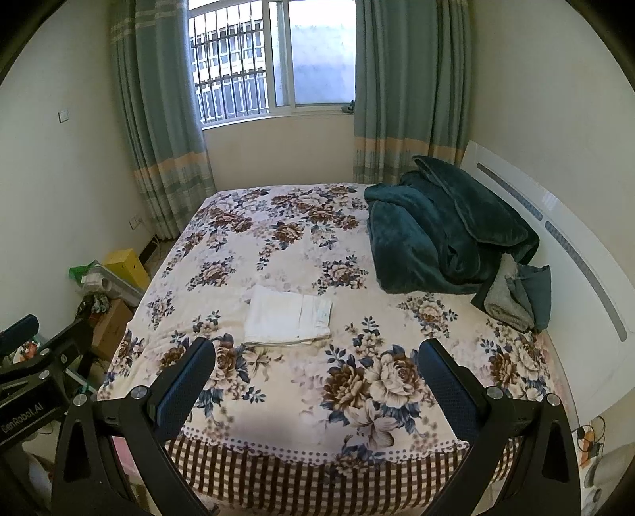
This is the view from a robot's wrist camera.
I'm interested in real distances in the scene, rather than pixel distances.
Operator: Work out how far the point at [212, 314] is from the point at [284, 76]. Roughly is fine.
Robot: 168 cm.
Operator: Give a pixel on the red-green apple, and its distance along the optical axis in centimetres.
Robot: Not visible.
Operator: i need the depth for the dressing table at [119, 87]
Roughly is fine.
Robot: Not found.
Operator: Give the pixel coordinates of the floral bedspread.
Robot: [278, 254]
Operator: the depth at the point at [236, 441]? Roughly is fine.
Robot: 53 cm.
